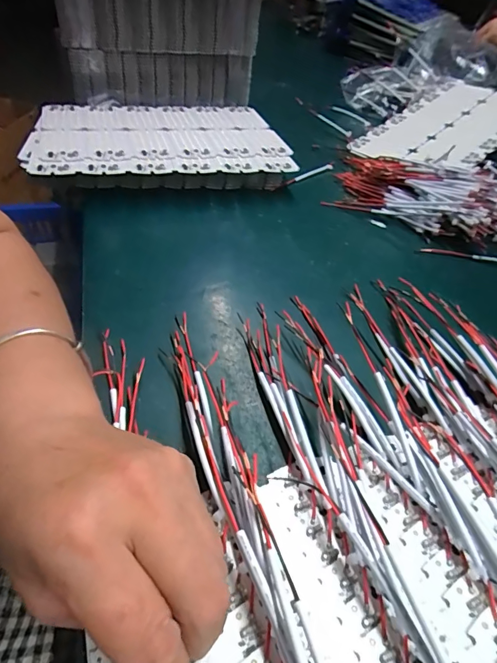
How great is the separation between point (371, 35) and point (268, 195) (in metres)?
0.759

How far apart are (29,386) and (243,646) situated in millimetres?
154

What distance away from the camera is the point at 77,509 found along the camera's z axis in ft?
0.426

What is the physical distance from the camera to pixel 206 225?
44.2 cm

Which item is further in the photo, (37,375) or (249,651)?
(37,375)

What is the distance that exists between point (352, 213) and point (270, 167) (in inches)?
4.36

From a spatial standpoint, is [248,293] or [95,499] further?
[248,293]

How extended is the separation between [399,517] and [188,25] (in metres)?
0.694

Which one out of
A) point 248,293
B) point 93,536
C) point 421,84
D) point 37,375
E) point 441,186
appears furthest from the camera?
point 421,84

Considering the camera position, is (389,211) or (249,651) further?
(389,211)

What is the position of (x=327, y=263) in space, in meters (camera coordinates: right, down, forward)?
(0.079, -0.068, 0.404)

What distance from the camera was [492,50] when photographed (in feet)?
2.771

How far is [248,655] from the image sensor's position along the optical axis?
0.169 metres

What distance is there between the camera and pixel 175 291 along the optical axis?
35.5cm

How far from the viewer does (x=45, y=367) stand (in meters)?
0.215

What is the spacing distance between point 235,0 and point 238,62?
86mm

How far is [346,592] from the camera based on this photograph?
0.189 metres

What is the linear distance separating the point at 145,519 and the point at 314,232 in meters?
0.361

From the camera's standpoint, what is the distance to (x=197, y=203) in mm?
469

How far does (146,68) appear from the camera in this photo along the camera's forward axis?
629 millimetres

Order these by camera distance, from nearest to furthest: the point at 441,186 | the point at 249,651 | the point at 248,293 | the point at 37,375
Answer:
the point at 249,651 < the point at 37,375 < the point at 248,293 < the point at 441,186

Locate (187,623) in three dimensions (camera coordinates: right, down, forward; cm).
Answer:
(-2.0, 9.8, 13.6)

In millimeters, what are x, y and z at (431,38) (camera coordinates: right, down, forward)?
(363, -582, 802)
